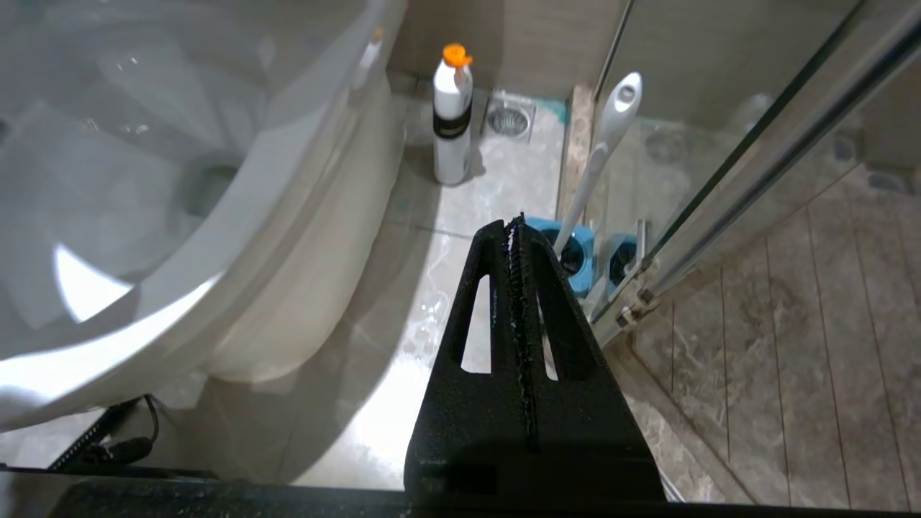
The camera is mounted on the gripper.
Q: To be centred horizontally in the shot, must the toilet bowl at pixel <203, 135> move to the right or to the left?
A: right
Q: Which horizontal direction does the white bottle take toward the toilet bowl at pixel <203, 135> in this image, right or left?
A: left
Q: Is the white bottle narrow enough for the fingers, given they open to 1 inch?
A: nope
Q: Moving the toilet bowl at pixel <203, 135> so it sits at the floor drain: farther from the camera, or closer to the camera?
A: farther
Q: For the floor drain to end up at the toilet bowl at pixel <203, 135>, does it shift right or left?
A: left
